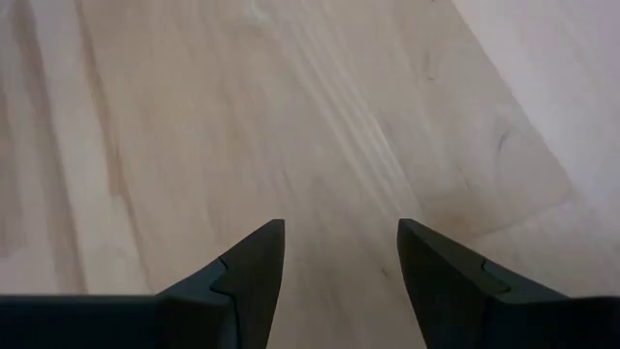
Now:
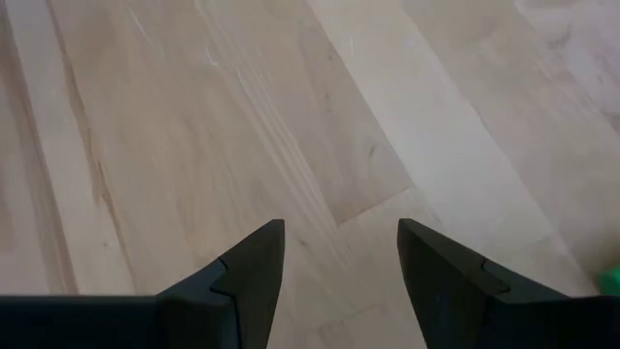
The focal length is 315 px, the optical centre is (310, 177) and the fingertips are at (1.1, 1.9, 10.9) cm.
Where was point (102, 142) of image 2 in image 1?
[120, 123]
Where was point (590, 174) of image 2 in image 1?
out of view
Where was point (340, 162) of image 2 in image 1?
[448, 154]
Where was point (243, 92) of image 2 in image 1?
[302, 56]
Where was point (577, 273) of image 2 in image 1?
out of view
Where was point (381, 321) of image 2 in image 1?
out of view
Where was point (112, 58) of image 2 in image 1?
[134, 18]
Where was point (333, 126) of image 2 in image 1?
[437, 100]
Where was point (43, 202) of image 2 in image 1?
[55, 194]
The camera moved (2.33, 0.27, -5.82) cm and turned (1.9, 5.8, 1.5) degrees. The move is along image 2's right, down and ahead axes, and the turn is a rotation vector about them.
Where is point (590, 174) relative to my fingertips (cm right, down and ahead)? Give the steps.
Same point in image 1: out of view, so can't triangulate
Depth by eye ≈ 15.0 cm
Right of the camera ≈ 13.5 cm
Down from the camera ≈ -0.1 cm
Offset = (right, down, depth) - fingertips = (13.5, -0.1, 15.0) - (1.1, 1.9, 10.9) = (12.4, -2.0, 4.1) cm
Would the fingertips close on that exact spot? no
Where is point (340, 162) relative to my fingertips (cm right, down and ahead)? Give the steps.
Same point in image 1: (448, 154)
Lens distortion: small
Without the rotation = (448, 154) rotated by (-1.9, -5.8, -1.5) degrees = (411, 162)
Disparity in x = 411 - 340 = 71 px
Pixels from centre = 411 - 310 = 101 px
Depth = (focal length × move right - pixels from centre × move ahead) / disparity = (315 × 2.33 - 101 × (-5.82)) / 71 = (733.95 - (-587.82)) / 71 = 1321.77 / 71 = 18.6 cm
Right of the camera = (x - centre x) × depth / focal length = (340 - 310) × 18.6 / 315 = 1.8 cm
Down from the camera = (y - centre y) × depth / focal length = (162 - 177) × 18.6 / 315 = -0.9 cm
Offset = (right, down, depth) - fingertips = (1.8, -0.9, 18.6) - (1.1, 1.9, 10.9) = (0.7, -2.8, 7.7) cm
Would the fingertips close on that exact spot? no
